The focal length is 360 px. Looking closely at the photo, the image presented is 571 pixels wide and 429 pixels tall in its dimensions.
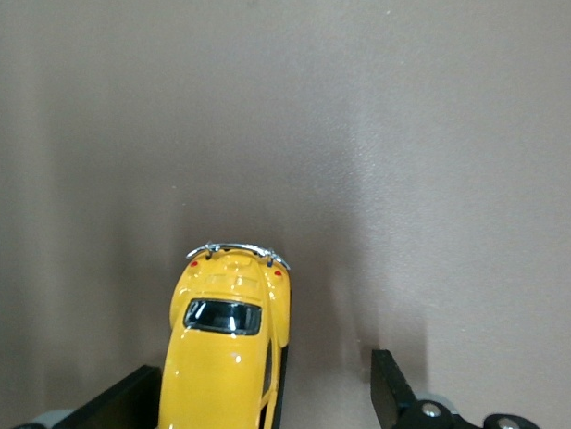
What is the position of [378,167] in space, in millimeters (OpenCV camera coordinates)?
(38, -19, 145)

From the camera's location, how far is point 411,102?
5.68 inches

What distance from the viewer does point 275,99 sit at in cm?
14.7

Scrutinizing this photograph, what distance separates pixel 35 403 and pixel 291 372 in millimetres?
111

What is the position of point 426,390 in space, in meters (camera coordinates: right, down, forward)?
(0.058, 0.072, 0.144)

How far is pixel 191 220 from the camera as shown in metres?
0.148

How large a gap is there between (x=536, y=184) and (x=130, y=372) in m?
0.184

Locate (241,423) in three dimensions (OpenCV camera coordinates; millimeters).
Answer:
(-14, 66, 111)

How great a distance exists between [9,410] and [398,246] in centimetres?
17.8

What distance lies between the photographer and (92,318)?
15.1 centimetres

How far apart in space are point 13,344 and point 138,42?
138 mm

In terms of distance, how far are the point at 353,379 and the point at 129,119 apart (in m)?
0.142

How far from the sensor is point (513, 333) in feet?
0.468

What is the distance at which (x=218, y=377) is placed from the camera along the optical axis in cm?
11.1

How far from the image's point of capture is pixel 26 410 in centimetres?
15.2

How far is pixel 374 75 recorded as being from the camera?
0.145 m

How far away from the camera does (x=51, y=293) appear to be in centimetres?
15.1

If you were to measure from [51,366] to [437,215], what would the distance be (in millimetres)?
174
